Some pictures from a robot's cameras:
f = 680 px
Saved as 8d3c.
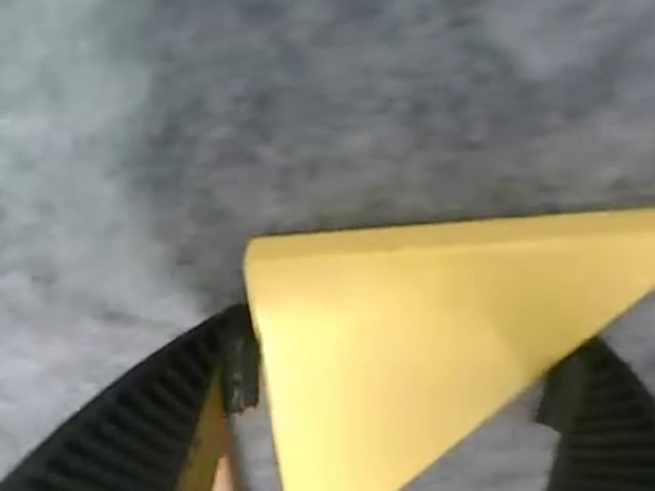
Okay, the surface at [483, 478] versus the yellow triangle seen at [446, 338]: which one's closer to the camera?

the yellow triangle seen at [446, 338]

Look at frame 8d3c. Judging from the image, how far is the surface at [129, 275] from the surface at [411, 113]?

Approximately 5.5 centimeters.

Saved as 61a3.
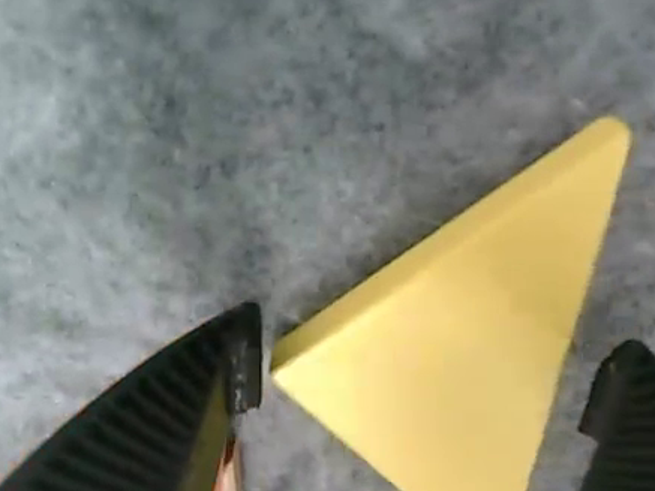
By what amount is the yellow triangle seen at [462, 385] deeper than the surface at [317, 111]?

Just about 2.0 centimeters.

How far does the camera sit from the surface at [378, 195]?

The surface at [378, 195] sits about 11.1 centimeters away.

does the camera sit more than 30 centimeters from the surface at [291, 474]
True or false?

False.

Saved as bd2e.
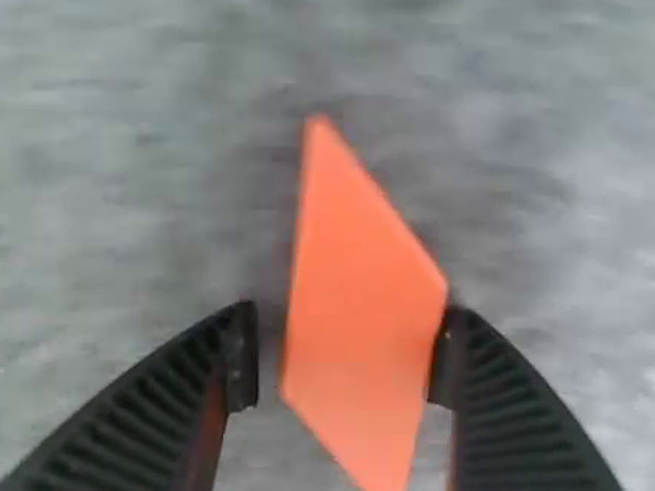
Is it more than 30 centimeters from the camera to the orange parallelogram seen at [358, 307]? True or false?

False.

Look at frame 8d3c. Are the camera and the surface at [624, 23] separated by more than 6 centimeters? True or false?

True.

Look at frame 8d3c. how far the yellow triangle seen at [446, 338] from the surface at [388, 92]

About 4.0 centimeters, straight-line.

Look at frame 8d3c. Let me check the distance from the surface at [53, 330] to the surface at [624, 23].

Straight line: 10.5 centimeters.

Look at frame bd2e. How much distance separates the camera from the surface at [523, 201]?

12.5 centimeters.

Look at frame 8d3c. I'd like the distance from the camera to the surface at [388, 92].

9.9 centimeters, roughly.

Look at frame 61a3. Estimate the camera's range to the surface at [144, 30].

The camera is 9.6 centimeters from the surface at [144, 30].

